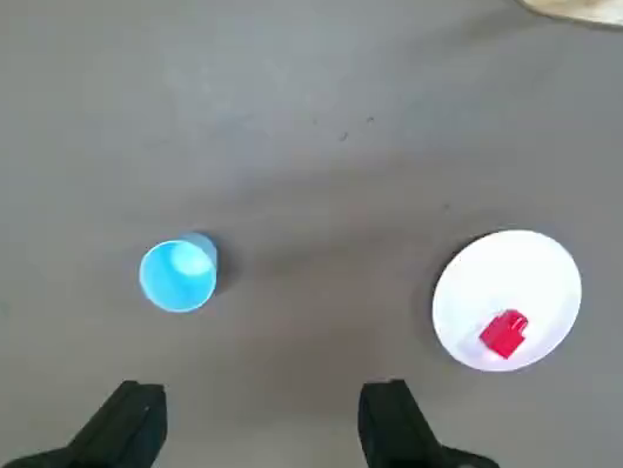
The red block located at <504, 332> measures 5.8 centimeters across.
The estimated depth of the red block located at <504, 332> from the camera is 55.7 centimeters.
